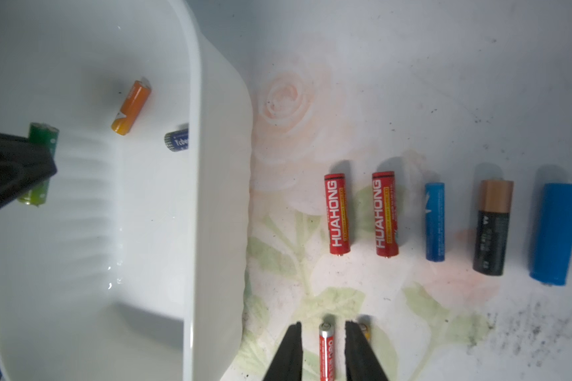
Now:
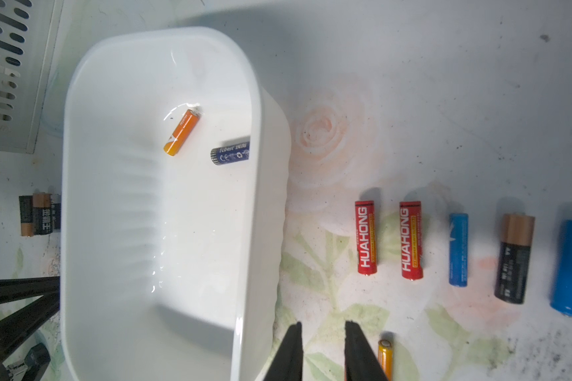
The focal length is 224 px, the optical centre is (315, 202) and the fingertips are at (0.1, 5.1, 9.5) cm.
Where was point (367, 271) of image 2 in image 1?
[339, 251]
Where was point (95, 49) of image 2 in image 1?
out of view
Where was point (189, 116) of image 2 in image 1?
[138, 88]
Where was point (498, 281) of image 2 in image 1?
[477, 253]
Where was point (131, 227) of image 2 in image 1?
[79, 218]
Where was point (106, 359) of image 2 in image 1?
[52, 367]
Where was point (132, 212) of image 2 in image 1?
[80, 200]
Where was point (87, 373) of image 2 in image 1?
out of view
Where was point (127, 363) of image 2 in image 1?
[78, 368]
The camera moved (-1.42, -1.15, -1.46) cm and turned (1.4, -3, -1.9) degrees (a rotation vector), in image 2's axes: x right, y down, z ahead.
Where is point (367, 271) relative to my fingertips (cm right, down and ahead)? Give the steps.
Same point in image 1: (339, 251)
Lens distortion: small
With the camera's turn undone = (339, 251) rotated by (-1.4, 3, 1.9) degrees = (349, 258)
Shift in x = 349 - 367 = -18 px
Pixels from centre = 349 - 315 = 34 px
Depth = (focal length * move right - pixels from centre * move ahead) / shift = (224 * (-1.42) - 34 * (-1.46)) / (-18) = (-318.08 - (-49.64)) / (-18) = -268.44 / (-18) = 14.9 cm
Right of the camera ~ 3.5 cm
Down from the camera ~ 4.3 cm
From the fingertips = (right, down, depth) - fingertips = (3.5, 4.3, 14.9) - (0.1, 5.1, 9.5) = (3.4, -0.8, 5.4) cm
Between the fingers? no
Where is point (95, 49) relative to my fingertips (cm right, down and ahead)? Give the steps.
Same point in image 1: out of view, so can't triangulate
Estimated depth ~ 15.0 cm
Right of the camera ~ -14.9 cm
Down from the camera ~ -9.7 cm
From the fingertips = (right, down, depth) - fingertips = (-14.9, -9.7, 15.0) - (0.1, 5.1, 9.5) = (-15.0, -14.8, 5.5) cm
Between the fingers? no
